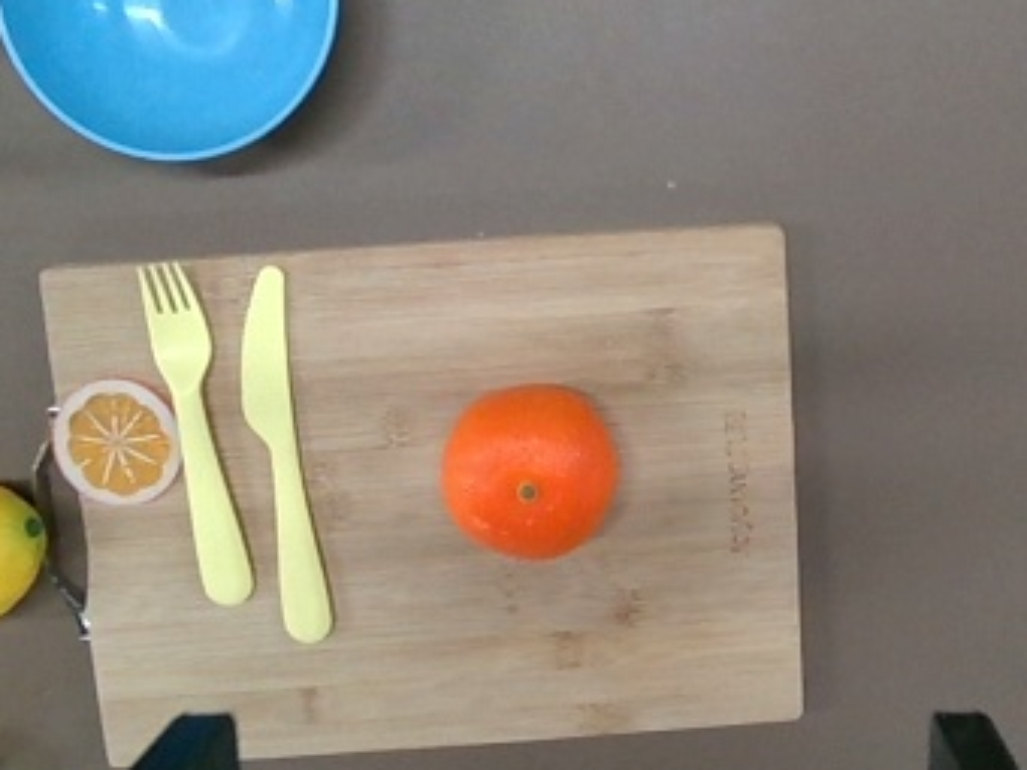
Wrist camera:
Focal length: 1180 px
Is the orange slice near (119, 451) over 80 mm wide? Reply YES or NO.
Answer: NO
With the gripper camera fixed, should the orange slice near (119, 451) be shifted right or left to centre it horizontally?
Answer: Right
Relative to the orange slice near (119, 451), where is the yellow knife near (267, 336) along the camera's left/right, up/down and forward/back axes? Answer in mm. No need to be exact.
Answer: Right by 68 mm, up by 52 mm, back by 2 mm
